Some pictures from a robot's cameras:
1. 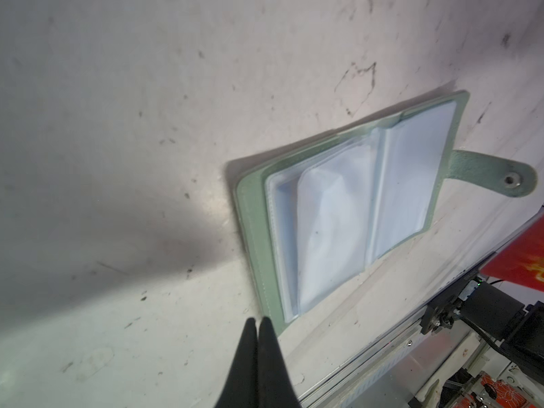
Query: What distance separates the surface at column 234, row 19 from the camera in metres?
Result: 0.069 m
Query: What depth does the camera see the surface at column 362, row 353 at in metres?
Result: 0.282 m
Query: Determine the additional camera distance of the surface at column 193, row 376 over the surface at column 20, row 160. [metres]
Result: 0.076 m
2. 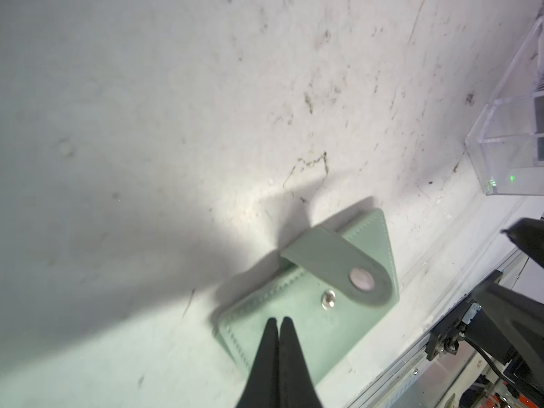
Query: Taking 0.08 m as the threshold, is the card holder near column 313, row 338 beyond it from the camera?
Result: Yes
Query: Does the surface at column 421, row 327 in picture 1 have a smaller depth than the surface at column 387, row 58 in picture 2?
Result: No
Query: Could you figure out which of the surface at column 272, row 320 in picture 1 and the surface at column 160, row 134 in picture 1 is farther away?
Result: The surface at column 272, row 320 in picture 1
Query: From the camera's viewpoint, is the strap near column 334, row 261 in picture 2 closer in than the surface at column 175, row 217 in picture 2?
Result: No
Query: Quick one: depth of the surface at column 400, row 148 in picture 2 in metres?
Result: 0.120 m
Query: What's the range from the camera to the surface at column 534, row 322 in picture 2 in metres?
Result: 0.100 m
